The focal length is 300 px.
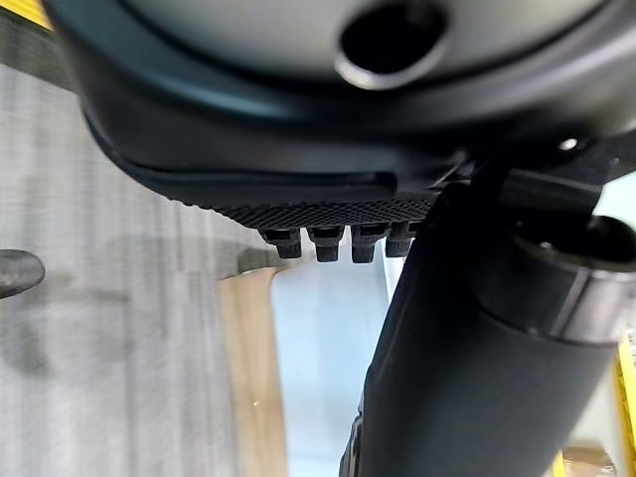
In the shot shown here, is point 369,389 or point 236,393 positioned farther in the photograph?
point 236,393

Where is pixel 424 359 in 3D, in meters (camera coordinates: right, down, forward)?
(0.023, 0.027, 0.074)

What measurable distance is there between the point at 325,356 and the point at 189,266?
1.284 ft

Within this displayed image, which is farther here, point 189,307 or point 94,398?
point 189,307

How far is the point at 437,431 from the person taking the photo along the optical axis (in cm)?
7.6

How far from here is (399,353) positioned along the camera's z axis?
0.265 ft

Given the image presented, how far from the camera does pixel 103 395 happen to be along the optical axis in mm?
542

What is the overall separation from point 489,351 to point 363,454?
0.06 metres

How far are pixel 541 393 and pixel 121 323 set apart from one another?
69.5 centimetres

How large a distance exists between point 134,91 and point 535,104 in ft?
0.21

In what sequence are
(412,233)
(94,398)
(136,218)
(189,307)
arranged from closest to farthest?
(412,233), (94,398), (136,218), (189,307)

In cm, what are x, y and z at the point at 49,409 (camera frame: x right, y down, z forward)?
(-45.3, 25.4, 47.7)

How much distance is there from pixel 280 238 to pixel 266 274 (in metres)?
0.55

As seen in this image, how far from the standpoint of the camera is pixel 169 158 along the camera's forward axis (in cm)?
6.2

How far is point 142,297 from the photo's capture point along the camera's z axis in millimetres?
621

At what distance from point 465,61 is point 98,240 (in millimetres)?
700

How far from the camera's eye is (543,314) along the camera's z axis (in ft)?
0.19

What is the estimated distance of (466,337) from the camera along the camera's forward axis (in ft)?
0.22

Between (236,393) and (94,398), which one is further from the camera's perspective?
(236,393)

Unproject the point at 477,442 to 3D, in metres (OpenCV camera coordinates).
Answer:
(0.035, 0.046, 0.072)

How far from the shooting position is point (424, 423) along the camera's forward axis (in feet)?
0.26

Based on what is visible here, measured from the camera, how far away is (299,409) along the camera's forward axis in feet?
2.03

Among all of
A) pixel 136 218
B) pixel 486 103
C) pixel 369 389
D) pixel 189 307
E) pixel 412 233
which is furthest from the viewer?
pixel 189 307
